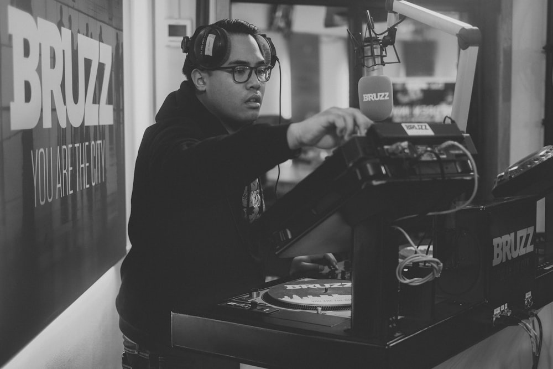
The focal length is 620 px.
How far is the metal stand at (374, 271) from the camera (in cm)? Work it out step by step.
Edge pixels: (376, 219), (374, 338)
Physical span parallel to the image plane ~ 19.5 cm
Span in pixels = sqrt((376 - 374)**2 + (338 - 219)**2) = 119 px
Distance from the camera = focal length * physical span / span in pixels = 620 * 19.5 / 119 = 101.6 cm
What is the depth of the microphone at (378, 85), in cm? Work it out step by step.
Edge pixels: (372, 40), (376, 121)
Physical span parallel to the image plane ~ 16.7 cm
Span in pixels = sqrt((376 - 372)**2 + (121 - 40)**2) = 81 px
Distance from the camera = focal length * physical span / span in pixels = 620 * 16.7 / 81 = 127.8 cm
